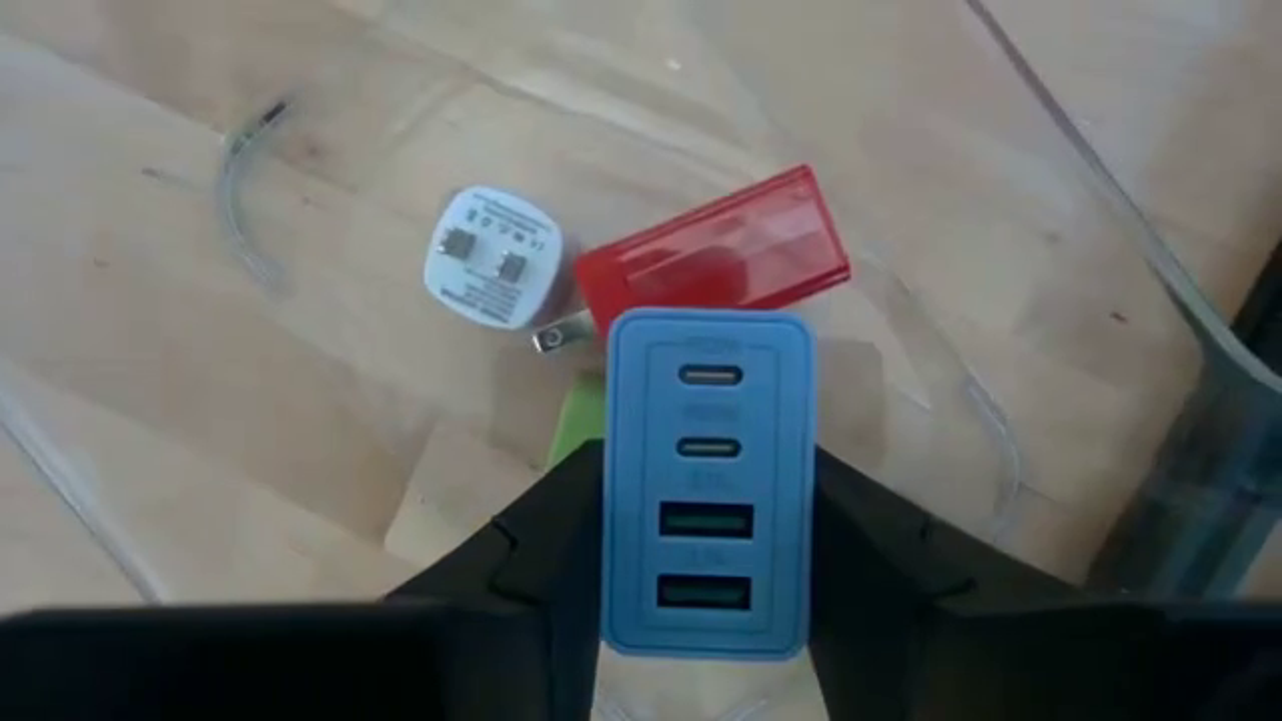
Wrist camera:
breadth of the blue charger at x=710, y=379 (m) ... 0.027
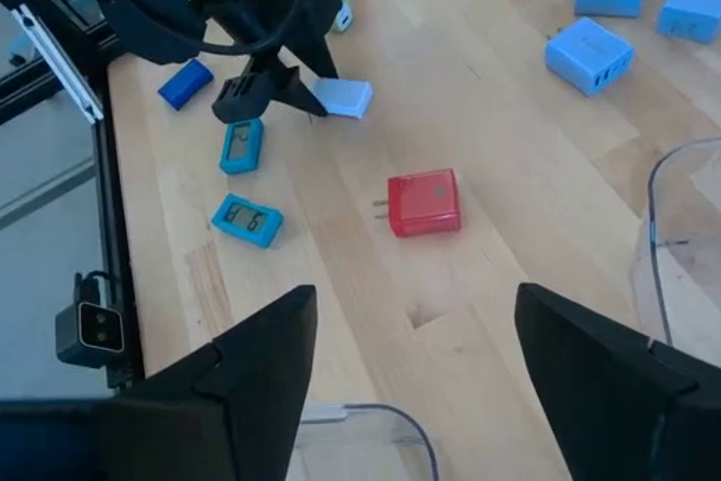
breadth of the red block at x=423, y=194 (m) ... 0.056
